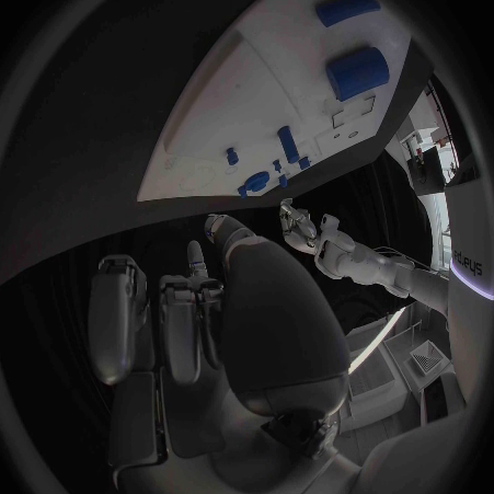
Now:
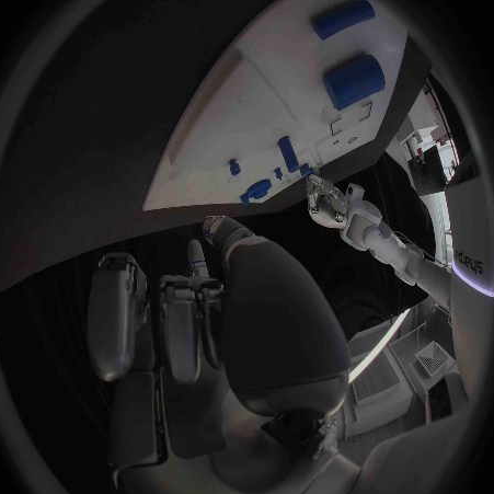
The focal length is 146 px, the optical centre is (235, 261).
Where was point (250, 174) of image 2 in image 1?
[248, 166]
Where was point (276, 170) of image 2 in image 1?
[275, 162]
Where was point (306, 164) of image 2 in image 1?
[305, 158]
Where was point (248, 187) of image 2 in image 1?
[245, 179]
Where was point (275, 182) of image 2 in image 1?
[274, 174]
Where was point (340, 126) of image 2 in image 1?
[341, 119]
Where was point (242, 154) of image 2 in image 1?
[240, 144]
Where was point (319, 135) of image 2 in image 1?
[320, 127]
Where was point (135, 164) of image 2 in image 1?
[128, 152]
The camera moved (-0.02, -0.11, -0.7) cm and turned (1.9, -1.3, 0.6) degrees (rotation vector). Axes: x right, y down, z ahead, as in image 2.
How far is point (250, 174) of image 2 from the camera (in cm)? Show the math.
Same point in image 1: (248, 166)
Lens distortion: too large to triangulate
Depth by eye ≈ 25.8 cm
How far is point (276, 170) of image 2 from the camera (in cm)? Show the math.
Same point in image 1: (275, 162)
Lens distortion: too large to triangulate
Depth by eye ≈ 27.4 cm
